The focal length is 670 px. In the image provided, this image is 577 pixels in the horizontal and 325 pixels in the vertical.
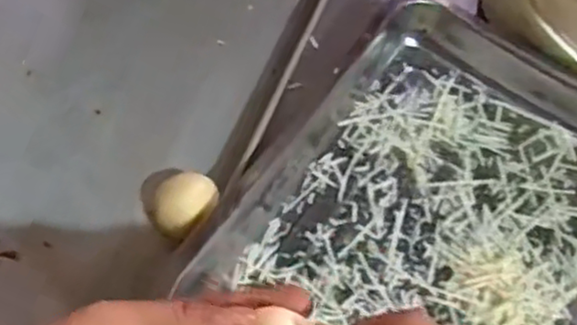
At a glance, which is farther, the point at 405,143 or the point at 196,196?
the point at 405,143

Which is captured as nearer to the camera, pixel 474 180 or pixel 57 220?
pixel 57 220

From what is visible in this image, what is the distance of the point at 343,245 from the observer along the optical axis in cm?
47.2

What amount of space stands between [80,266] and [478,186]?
0.956 ft

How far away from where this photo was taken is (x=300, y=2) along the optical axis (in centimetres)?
56.1

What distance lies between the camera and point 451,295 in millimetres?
468

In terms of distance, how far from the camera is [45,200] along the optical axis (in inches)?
17.94

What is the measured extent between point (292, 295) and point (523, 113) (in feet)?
1.065

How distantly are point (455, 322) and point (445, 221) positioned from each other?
2.83 inches

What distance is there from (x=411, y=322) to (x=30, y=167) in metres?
0.317

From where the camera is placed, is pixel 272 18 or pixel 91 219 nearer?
pixel 91 219

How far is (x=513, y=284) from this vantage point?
468mm

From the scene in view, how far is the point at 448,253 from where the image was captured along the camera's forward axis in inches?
19.00

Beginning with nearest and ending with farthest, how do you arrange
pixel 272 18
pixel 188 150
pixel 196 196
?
1. pixel 196 196
2. pixel 188 150
3. pixel 272 18

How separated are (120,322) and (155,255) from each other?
0.197 m

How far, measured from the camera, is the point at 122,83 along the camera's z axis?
19.64 inches

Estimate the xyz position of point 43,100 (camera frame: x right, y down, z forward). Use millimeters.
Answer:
(-186, -47, 486)

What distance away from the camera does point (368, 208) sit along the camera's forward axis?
19.24 inches

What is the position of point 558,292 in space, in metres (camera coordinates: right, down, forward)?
(0.177, 0.085, 0.476)

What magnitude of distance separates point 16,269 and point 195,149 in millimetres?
148

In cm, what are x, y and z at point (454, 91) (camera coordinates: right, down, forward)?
(13.0, -5.7, 54.3)

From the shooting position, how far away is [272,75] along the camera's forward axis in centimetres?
52.6

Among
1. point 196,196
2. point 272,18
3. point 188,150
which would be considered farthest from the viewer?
point 272,18
